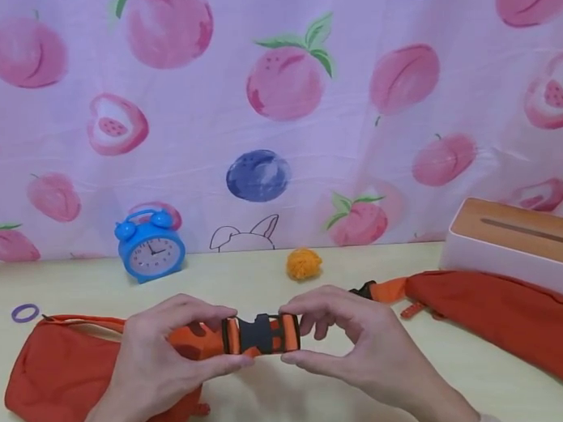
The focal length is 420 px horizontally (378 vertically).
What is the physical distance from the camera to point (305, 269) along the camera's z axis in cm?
67.7

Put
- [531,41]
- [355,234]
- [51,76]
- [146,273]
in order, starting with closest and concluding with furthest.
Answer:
[51,76] < [531,41] < [146,273] < [355,234]

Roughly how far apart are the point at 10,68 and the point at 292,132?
381mm

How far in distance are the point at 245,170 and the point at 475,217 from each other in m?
0.356

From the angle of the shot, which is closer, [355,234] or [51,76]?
[51,76]

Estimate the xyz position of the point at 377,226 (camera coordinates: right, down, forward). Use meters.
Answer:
(0.159, 0.030, 0.748)

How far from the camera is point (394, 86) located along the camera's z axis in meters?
0.568

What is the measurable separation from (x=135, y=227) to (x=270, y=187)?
227mm

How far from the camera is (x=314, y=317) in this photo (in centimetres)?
44.8

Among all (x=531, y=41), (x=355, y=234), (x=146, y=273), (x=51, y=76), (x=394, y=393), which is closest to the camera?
(x=394, y=393)

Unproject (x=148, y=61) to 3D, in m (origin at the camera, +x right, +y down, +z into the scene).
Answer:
(-0.163, -0.204, 0.495)

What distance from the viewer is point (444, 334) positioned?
610mm

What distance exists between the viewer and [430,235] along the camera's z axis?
77.4cm

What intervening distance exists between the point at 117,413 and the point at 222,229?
1.337 ft

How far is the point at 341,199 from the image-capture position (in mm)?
683

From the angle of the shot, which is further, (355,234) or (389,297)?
(355,234)

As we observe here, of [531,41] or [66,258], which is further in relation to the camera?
[66,258]

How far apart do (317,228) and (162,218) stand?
262 millimetres

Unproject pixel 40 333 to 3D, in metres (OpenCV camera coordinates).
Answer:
(-0.341, 0.193, 0.549)

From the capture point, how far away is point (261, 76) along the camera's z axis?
557mm

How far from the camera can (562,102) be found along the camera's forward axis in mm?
556

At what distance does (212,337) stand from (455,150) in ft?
1.538

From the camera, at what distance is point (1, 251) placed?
693 millimetres
